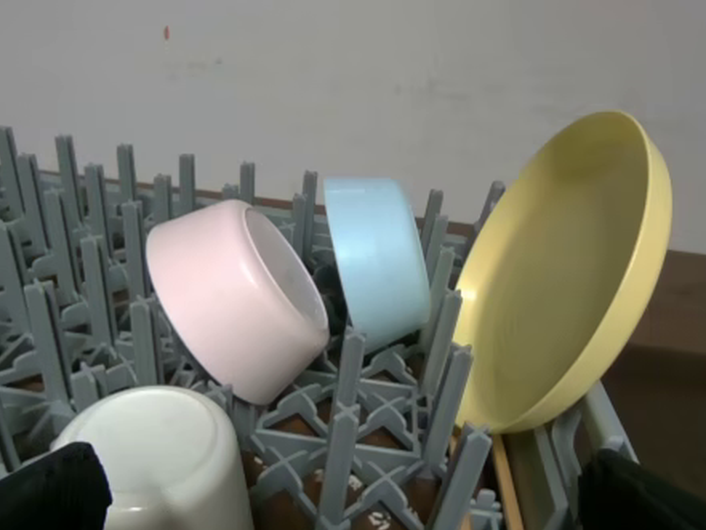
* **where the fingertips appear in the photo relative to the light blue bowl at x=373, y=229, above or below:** Below
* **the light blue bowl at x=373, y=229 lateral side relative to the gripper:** Right
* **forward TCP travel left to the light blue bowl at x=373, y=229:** 8.0 in
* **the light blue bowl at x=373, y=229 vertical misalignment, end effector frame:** 1.0 in down
